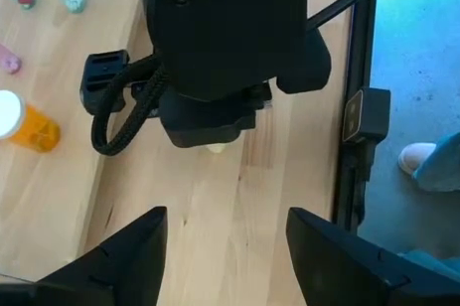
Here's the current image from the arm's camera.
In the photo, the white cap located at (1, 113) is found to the left of the gripper.
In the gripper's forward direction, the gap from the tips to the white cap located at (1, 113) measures 19.0 cm.
